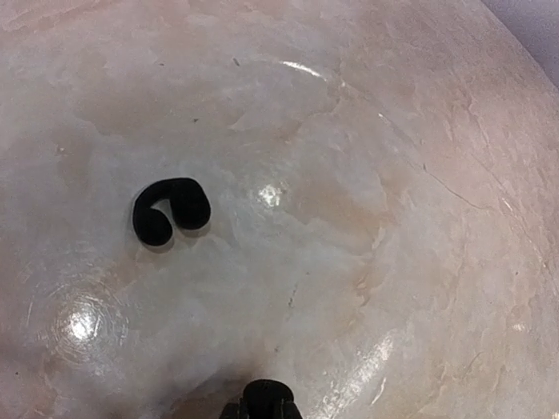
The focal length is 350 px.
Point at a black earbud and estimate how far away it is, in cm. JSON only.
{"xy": [190, 207], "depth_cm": 11.5}
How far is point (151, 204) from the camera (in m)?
0.121
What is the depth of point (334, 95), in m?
0.173
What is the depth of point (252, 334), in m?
0.118
